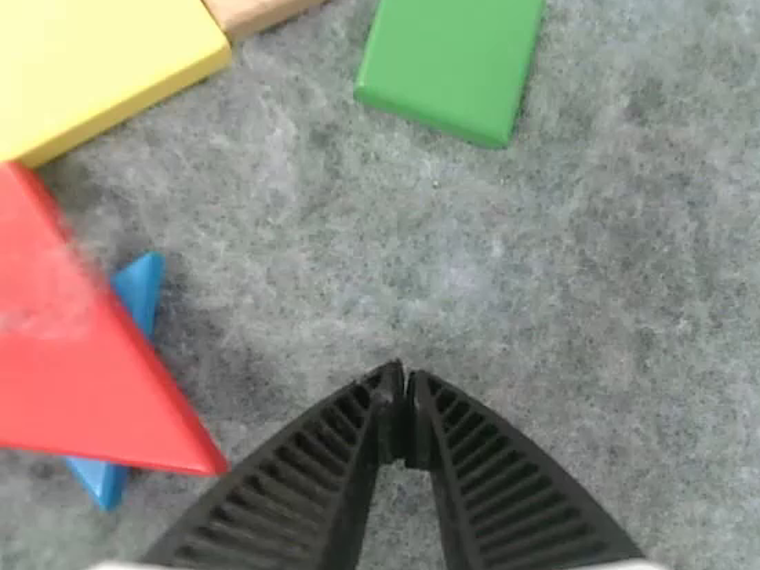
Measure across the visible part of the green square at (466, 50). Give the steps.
Real size: about 3.5 cm
Edges: (373, 23), (530, 69)
Size in the image = sqrt((530 - 373)^2 + (69 - 23)^2) = 164 px
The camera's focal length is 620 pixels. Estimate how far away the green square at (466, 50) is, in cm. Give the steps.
Depth = focal length * real size / size in the image = 620 * 3.5 / 164 = 13.2 cm
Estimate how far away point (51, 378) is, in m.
0.104
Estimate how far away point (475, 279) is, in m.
0.138
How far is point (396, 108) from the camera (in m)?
0.133
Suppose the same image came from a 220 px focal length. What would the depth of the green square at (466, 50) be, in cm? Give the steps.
Depth = focal length * real size / size in the image = 220 * 3.5 / 164 = 4.7 cm
